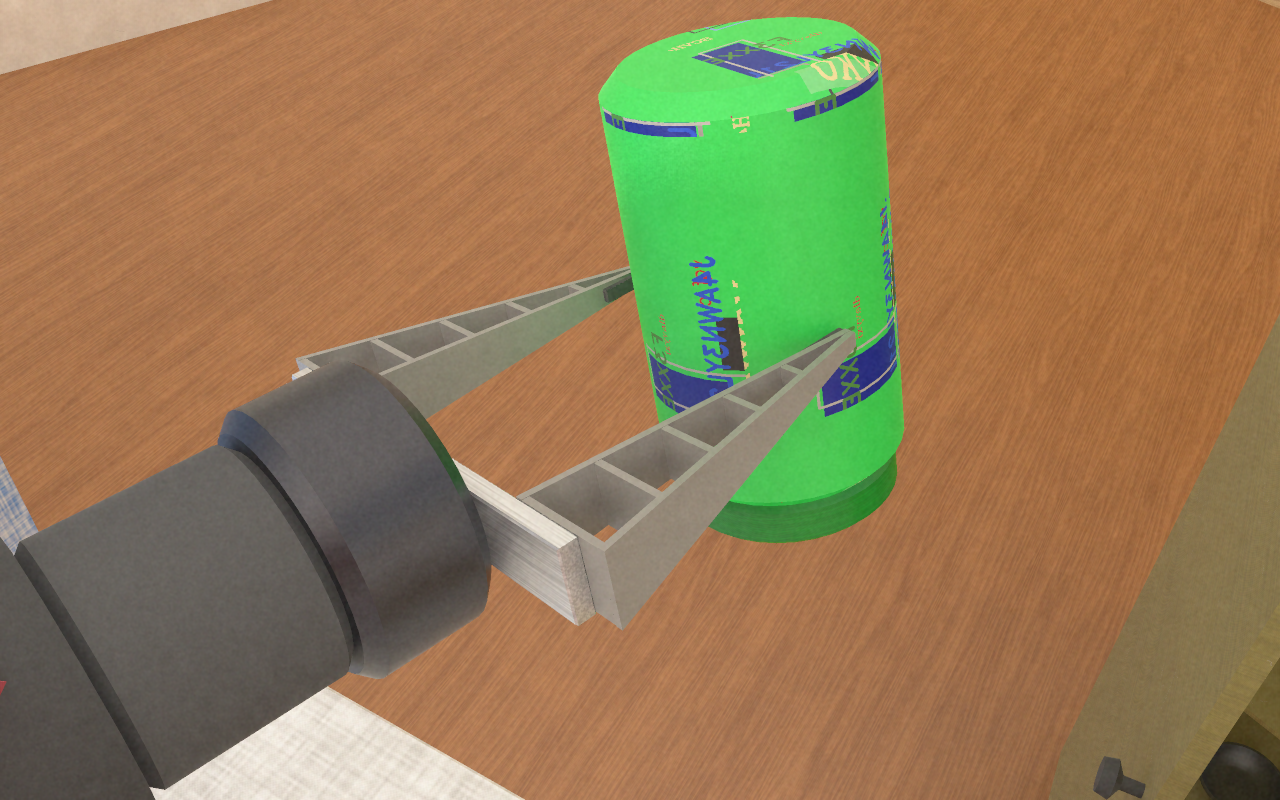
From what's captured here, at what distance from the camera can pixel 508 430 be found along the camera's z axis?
169.4 cm

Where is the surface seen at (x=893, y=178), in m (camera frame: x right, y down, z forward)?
(0.468, -0.409, 2.190)

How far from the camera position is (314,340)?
182.9 centimetres

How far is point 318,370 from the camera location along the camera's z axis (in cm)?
29.1

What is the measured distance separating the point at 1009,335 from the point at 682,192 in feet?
5.418

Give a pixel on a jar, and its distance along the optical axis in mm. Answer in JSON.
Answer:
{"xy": [766, 248], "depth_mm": 321}

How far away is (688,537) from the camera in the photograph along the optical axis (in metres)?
0.278

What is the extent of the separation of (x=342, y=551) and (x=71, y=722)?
61mm

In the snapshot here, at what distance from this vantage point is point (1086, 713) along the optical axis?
1221mm

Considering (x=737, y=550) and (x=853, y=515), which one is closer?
(x=853, y=515)

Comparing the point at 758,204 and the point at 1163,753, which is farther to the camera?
the point at 1163,753

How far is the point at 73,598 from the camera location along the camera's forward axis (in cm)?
24.0

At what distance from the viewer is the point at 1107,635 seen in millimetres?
1454

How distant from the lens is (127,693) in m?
0.239

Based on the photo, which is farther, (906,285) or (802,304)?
(906,285)

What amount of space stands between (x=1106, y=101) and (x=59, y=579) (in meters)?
2.502

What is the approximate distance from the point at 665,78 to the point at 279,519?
15.6 cm

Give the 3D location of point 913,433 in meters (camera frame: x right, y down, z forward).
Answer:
(0.393, 0.048, 1.704)
